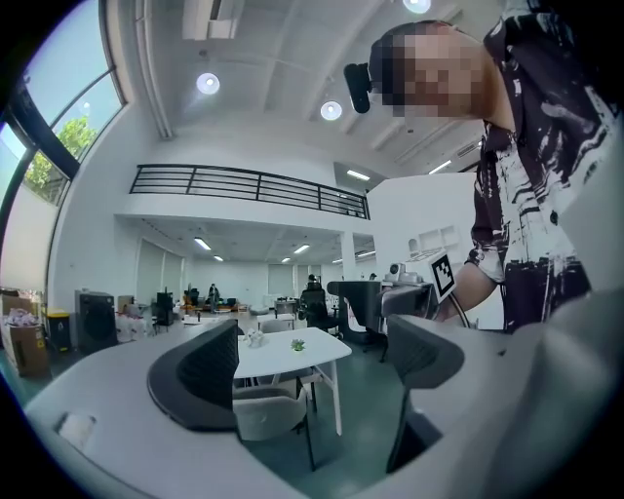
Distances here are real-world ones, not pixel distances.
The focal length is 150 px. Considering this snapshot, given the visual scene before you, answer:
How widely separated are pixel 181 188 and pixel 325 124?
197.47 inches

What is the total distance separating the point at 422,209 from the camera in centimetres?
255.3

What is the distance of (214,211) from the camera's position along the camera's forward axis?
2501 mm

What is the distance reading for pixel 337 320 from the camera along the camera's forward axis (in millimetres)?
2610

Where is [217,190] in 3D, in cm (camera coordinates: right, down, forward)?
(-213.5, -128.4, 282.3)

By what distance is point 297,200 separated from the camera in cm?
353.2

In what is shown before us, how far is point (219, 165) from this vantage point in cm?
296.1

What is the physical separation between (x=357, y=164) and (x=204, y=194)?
4807mm

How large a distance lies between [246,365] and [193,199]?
3130 mm

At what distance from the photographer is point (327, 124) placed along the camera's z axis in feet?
14.558

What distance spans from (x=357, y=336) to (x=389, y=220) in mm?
2704

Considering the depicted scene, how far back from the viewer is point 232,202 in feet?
8.772

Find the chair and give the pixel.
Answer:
(269,414)

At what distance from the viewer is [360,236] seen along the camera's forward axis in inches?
155.29

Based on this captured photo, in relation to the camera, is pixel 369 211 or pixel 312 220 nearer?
pixel 312 220

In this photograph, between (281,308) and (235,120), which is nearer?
(235,120)

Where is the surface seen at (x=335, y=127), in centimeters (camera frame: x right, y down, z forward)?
(82.0, -451.9, 456.0)
